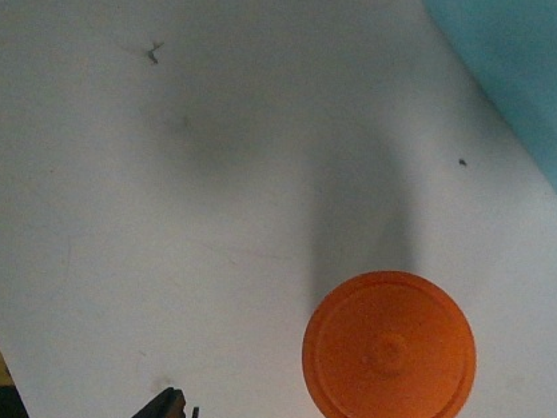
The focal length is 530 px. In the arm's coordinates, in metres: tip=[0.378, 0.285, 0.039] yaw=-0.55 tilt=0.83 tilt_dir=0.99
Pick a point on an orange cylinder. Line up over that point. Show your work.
Orange cylinder: pixel (389, 357)
Spot straight below the gripper: (362, 404)
Gap right in the picture ≈ 0.007 m
Gap up in the picture ≈ 0.012 m
Picture right, in the arm's axes = (cos(yaw), sin(yaw)) = (cos(-0.55), sin(-0.55)) = (0.853, -0.523)
Picture up, in the arm's axes = (-sin(yaw), cos(yaw)) = (0.523, 0.853)
Move = gap right × picture right + gap up × picture up = 0.007 × (0.853, -0.523) + 0.012 × (0.523, 0.853) = (0.012, 0.007) m
Goal = tip + move = (0.378, 0.285) + (0.012, 0.007) = (0.390, 0.292) m
Length of the move = √(0.012² + 0.007²) = 0.014 m
Already lined up (within 0.02 m)? 0.014 < 0.02, so yes
